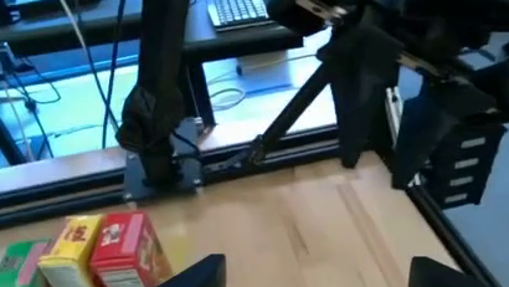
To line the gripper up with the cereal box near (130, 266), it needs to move 16 centimeters left.
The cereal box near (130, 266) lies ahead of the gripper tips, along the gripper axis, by 25 centimeters.
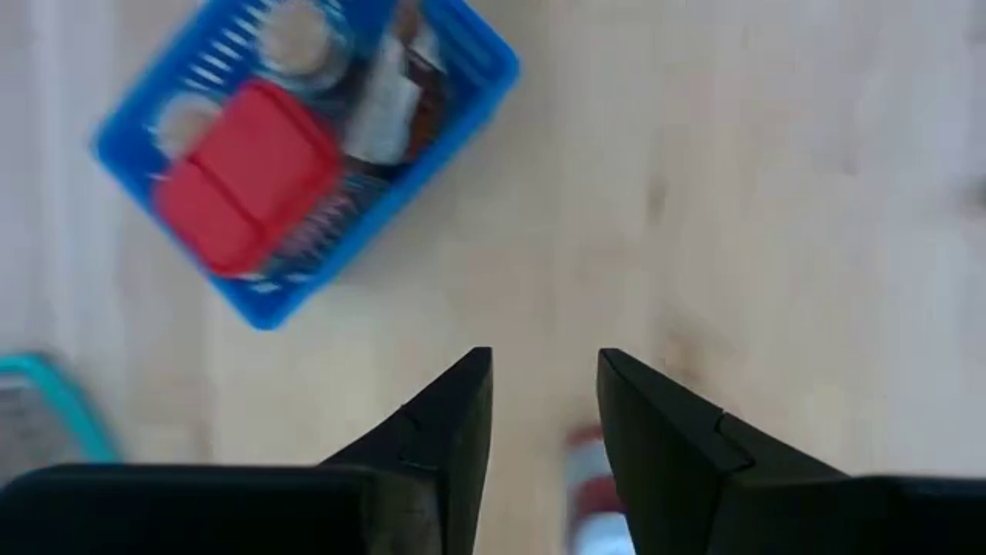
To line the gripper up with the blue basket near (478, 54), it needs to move 2 centimeters left.
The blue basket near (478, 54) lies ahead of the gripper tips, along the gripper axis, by 12 centimeters.
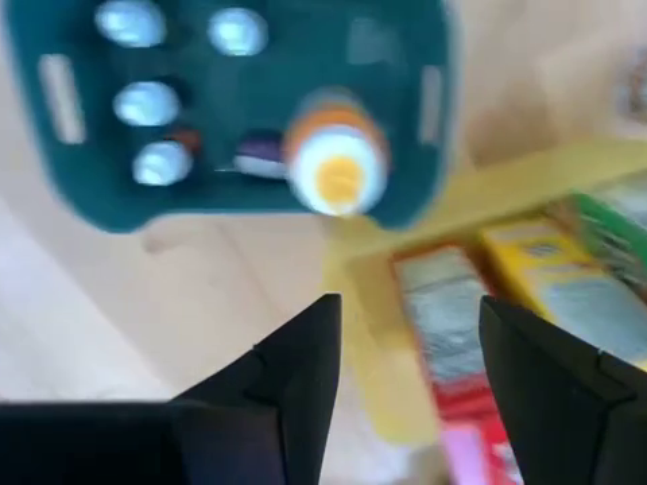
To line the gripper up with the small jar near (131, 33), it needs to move 10 centimeters left.
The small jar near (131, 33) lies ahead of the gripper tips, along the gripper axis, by 8 centimeters.
